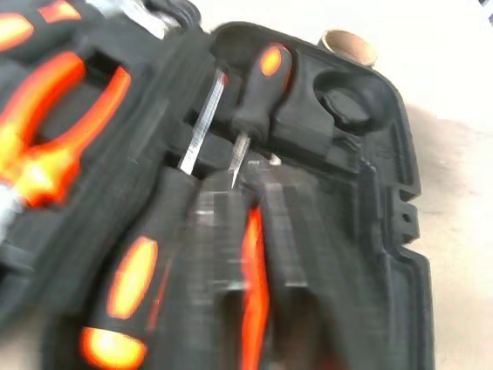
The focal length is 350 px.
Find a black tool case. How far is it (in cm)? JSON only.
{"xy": [340, 127], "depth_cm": 22.1}
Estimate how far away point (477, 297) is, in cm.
18.7
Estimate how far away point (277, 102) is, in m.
0.212
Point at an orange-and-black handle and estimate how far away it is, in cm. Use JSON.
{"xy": [269, 75], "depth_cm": 22.1}
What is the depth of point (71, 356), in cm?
11.2
